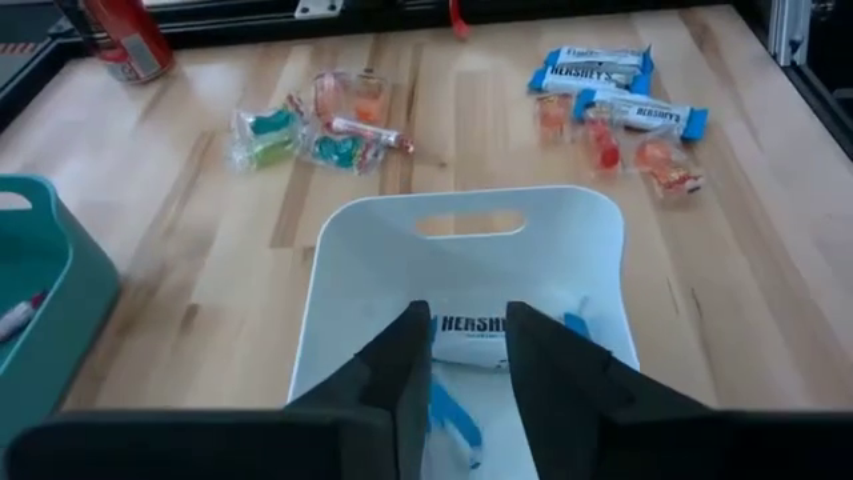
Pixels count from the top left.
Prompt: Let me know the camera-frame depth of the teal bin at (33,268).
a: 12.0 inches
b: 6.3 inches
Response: a

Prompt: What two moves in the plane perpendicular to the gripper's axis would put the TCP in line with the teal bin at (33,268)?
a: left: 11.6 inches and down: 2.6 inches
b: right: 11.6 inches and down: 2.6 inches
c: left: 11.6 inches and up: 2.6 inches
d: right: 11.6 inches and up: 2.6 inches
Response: a

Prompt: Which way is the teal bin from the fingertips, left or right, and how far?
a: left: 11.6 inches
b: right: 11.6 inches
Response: a

